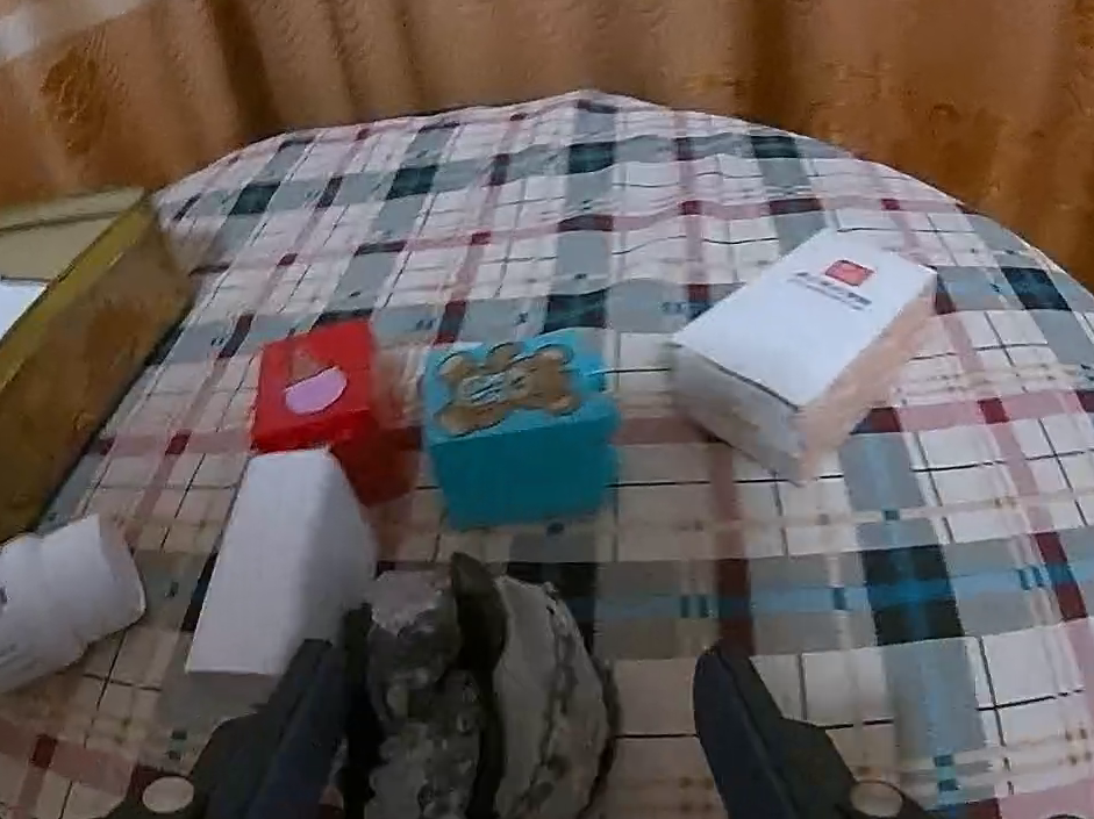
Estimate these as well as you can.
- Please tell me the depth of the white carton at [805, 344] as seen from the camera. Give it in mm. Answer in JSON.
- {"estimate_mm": 163}
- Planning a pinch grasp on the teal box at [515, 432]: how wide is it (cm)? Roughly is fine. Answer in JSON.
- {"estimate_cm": 4}
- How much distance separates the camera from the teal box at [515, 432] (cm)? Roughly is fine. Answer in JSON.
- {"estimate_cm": 15}
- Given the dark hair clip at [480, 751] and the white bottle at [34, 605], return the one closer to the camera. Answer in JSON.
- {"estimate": "dark hair clip"}
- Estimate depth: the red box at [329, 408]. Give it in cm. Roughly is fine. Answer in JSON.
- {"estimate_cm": 17}
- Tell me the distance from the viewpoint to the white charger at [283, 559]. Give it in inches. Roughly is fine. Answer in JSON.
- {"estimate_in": 5}
